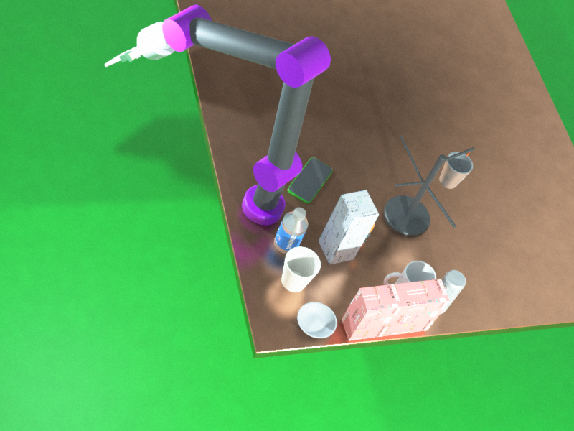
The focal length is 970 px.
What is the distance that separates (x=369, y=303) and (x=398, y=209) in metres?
0.43

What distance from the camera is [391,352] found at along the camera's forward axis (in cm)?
332.6

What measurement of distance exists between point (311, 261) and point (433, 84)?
2.723ft

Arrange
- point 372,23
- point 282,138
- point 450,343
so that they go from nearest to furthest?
point 282,138, point 372,23, point 450,343

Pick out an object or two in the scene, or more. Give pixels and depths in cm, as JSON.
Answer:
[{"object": "bowl", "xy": [317, 320], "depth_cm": 231.2}]

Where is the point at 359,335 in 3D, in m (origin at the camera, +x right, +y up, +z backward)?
(0.172, -0.285, -2.295)

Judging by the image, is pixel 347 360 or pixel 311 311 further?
pixel 347 360

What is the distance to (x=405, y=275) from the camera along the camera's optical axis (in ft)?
7.66

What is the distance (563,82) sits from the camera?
4.35 m

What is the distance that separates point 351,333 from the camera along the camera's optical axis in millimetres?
2285

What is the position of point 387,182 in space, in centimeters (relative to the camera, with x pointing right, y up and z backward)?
(27.0, 9.0, -261.7)

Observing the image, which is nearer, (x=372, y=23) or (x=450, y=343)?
(x=372, y=23)

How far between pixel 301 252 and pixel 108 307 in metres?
1.06

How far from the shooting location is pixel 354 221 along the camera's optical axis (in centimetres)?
226.6

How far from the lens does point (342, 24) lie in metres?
2.93

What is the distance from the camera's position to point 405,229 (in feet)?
8.27

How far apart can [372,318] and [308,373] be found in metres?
1.02

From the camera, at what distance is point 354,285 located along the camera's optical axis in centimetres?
239.9
